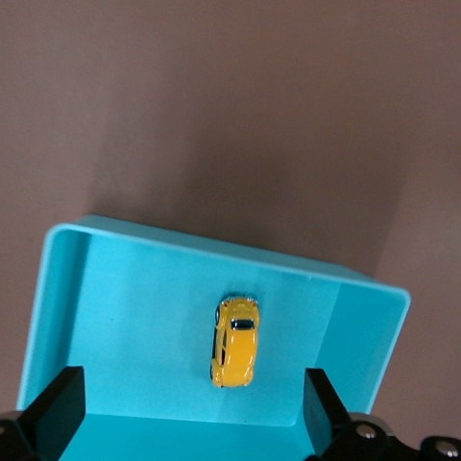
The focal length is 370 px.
Q1. Estimate the distance from the camera to the bin at [53, 317]. Report lengths in m.
A1. Looks like 0.330 m.

Q2. Can u tell how long the yellow beetle car at [235, 342] is
Report lengths in m.
A2. It's about 0.103 m long.

Q3. What's the grasp width for the yellow beetle car at [235, 342], in m?
A3. 0.048 m wide.

